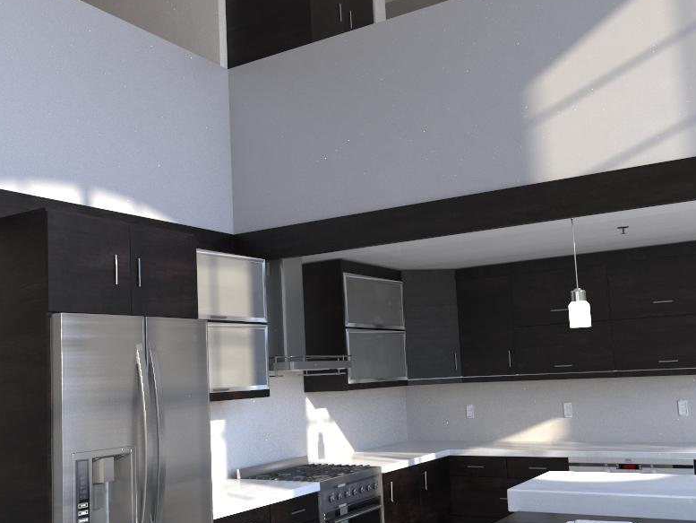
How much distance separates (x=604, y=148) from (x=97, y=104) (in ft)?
8.54

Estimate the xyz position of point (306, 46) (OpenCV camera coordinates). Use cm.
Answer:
(-25, -132, 491)

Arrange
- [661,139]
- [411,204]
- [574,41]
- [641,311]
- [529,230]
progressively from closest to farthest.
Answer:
[661,139], [574,41], [411,204], [529,230], [641,311]

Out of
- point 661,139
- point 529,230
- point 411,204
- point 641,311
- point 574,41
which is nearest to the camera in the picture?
point 661,139

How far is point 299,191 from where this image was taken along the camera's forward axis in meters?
4.84

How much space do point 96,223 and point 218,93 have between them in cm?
204

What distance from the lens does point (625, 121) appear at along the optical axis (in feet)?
12.8

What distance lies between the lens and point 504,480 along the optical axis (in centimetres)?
570

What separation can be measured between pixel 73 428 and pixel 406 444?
12.8ft

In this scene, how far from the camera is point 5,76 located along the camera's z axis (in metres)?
3.72

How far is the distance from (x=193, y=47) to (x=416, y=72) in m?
1.70

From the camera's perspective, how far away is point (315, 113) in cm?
483

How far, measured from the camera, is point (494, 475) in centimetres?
575

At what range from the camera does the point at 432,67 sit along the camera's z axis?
4452 millimetres

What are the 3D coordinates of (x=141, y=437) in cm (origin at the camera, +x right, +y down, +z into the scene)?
(-86, 73, 327)

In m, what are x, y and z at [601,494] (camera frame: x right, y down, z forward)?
(1.02, 0.94, 3.22)

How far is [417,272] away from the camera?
6346 millimetres

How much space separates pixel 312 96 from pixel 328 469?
230cm

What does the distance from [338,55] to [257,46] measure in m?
0.67

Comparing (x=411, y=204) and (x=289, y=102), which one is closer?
(x=411, y=204)

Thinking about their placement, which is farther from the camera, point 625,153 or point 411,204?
point 411,204

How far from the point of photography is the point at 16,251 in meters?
3.16
